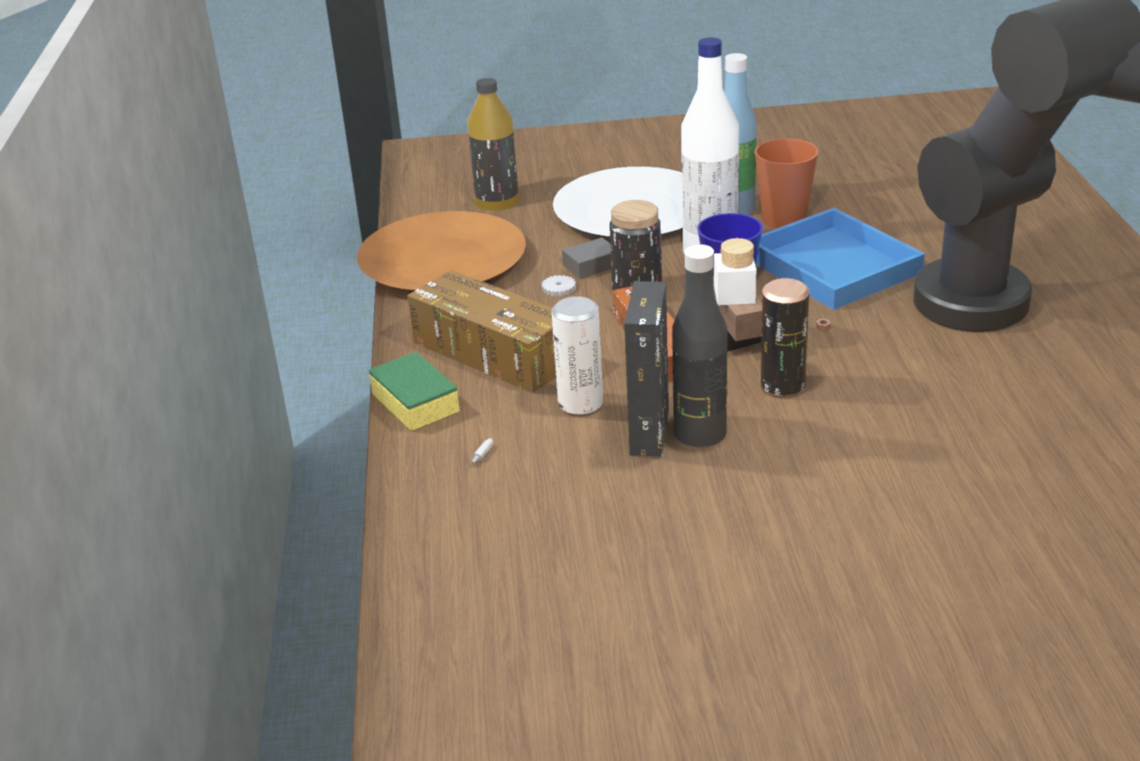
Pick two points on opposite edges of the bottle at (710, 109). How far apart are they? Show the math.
Actual size ≈ 23.8 cm
Endpoints: (710, 37), (710, 216)
Size in the image = 216 - 37 = 179 px
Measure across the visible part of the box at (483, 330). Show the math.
Actual size ≈ 10.5 cm
Endpoints: (469, 366), (501, 289)
Size in the image = √((501 - 469)² + (366 - 289)²) = 83 px
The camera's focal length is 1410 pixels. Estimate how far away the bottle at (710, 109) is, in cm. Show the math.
Depth = focal length · actual size / size in the image = 1410 · 23.8 / 179 = 187.5 cm
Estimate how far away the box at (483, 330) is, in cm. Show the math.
Depth = focal length · actual size / size in the image = 1410 · 10.5 / 83 = 178.4 cm
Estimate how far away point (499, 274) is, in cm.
194.5
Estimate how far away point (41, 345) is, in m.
1.27
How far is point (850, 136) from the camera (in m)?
2.27
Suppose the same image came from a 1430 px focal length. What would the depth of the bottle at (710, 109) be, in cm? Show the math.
Depth = focal length · actual size / size in the image = 1430 · 23.8 / 179 = 190.1 cm
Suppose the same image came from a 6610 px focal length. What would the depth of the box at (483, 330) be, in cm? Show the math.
Depth = focal length · actual size / size in the image = 6610 · 10.5 / 83 = 836.2 cm
